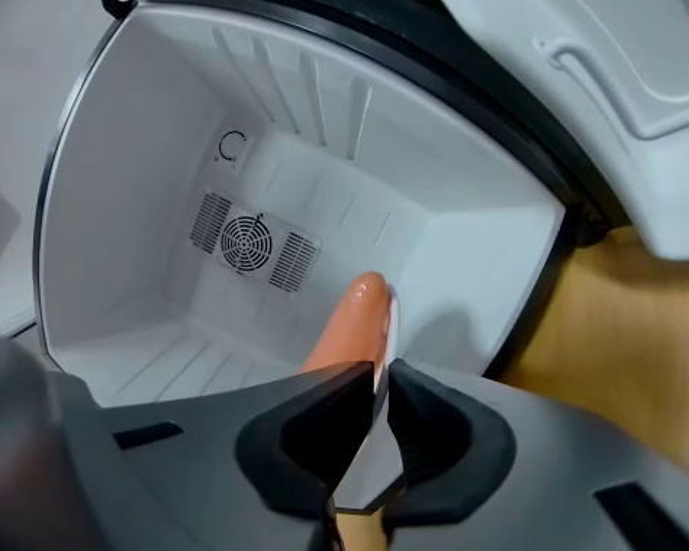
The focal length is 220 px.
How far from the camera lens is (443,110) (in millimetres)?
100

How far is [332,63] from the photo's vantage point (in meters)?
0.099

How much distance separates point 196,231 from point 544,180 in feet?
1.425

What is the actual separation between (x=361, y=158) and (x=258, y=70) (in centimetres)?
15.0

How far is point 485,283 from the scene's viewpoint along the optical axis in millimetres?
169

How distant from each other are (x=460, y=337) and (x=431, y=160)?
0.524 ft

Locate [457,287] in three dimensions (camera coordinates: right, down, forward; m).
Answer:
(0.114, 0.014, 0.204)

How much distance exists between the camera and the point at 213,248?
0.329 meters

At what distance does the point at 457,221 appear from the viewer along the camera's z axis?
0.797 feet

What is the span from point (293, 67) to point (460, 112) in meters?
0.121

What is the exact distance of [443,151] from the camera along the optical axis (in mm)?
138

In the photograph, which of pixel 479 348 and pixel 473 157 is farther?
pixel 479 348

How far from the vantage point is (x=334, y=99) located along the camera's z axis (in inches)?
5.50

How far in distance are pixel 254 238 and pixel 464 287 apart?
29.0cm

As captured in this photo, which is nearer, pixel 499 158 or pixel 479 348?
pixel 499 158

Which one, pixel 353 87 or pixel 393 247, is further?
pixel 393 247

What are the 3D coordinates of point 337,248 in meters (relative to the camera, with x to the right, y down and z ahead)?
(-0.011, -0.040, 0.330)

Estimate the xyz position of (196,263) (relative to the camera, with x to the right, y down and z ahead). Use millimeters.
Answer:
(-242, -16, 334)

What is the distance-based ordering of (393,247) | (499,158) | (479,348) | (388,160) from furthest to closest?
(393,247), (388,160), (479,348), (499,158)

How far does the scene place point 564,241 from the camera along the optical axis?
0.394 feet

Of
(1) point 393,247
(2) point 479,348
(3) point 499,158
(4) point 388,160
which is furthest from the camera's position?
(1) point 393,247

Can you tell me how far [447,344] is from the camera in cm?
18.8

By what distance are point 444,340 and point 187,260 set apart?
0.389 m
